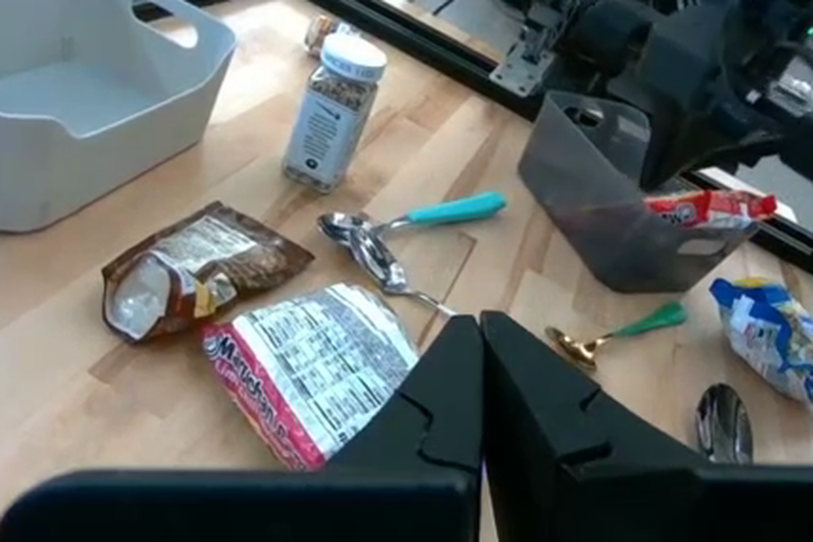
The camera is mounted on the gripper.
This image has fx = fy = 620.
Q1. State the distance between the gripper fingertips and the brown packet located at (213, 260).
A1. The brown packet located at (213, 260) lies roughly 27.1 centimetres from the fingertips.

Q2. Which side of the fingers is the white bin located at (19, 95) on, and how far over?
A2. The sideways correction needed to align the end effector with the white bin located at (19, 95) is 28.2 centimetres to the left.

Q3. Which way is the small bottle located at (343, 82) from the gripper, left or right?
A3. To line up with the small bottle located at (343, 82), the gripper must shift left.

Q4. Suppose you drive the end effector forward by 19 centimetres. Would you still come up short of the white bin located at (19, 95)?
A4. Yes.

Q5. By how much should the gripper move forward to bring its tips level with the small bottle located at (343, 82)?
A5. Projected onto the approach axis, the distance from the fingertips to the small bottle located at (343, 82) comes to 32.3 centimetres.

Q6. How far do you have to raise or lower the gripper, in its own frame, to point straight at the small bottle located at (343, 82)?
A6. From the hand camera's perspective, the small bottle located at (343, 82) is offset from the gripper centerline by 0.9 centimetres up.

